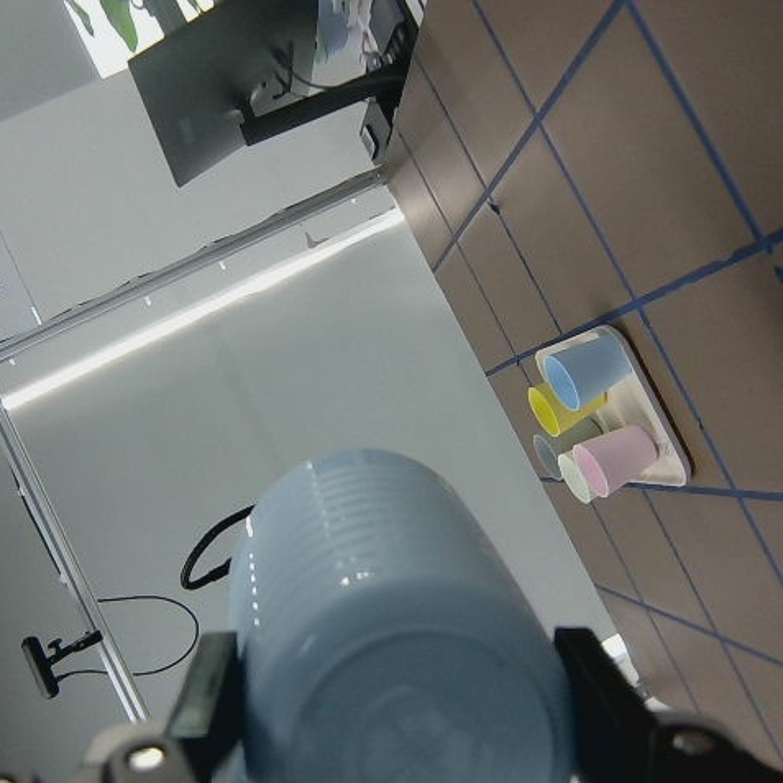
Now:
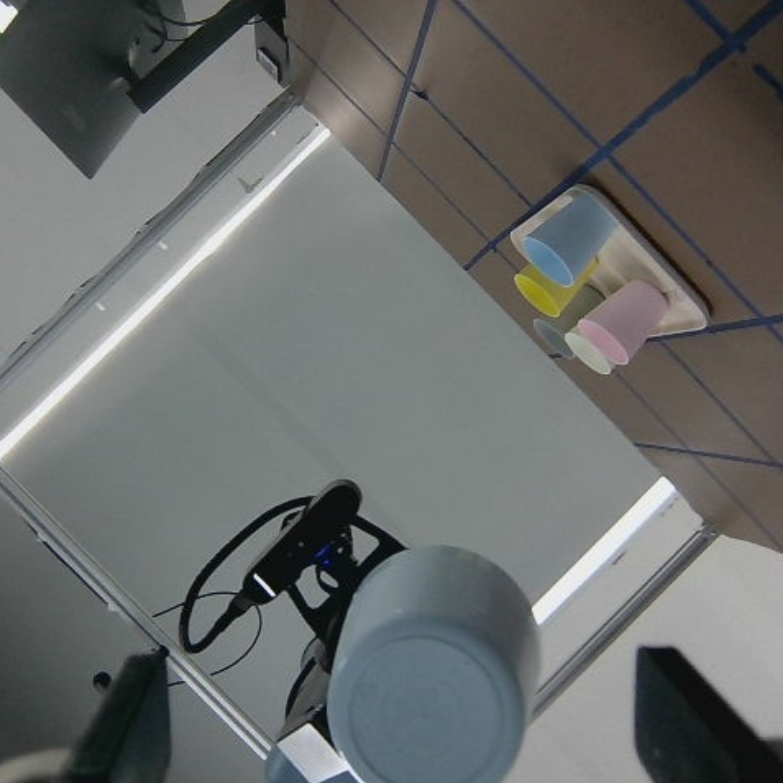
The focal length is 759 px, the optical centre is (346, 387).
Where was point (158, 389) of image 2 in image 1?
[167, 397]
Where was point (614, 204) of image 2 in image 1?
[634, 351]
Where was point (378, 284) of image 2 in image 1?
[402, 366]
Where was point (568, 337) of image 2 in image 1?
[561, 459]
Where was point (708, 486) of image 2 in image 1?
[652, 644]
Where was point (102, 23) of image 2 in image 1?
[239, 61]
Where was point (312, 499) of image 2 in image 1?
moved
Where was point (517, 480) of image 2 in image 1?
hidden
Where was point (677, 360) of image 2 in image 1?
[651, 509]
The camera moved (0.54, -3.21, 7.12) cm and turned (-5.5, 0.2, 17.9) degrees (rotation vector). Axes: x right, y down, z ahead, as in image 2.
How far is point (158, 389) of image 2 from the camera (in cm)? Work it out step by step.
In image 1: (167, 397)
Lens distortion: small
With the camera's turn undone = (167, 397) rotated by (5.5, -0.2, -17.9) degrees = (165, 380)
Parallax in y = 380 - 389 = -9 px, too small to triangulate
Depth by eye ≈ 257.2 cm
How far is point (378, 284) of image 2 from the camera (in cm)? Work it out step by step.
In image 1: (402, 366)
Lens distortion: small
With the camera's turn undone = (402, 366) rotated by (5.5, -0.2, -17.9) degrees = (379, 278)
Parallax in y = 278 - 284 = -6 px, too small to triangulate
Depth by eye ≈ 259.6 cm
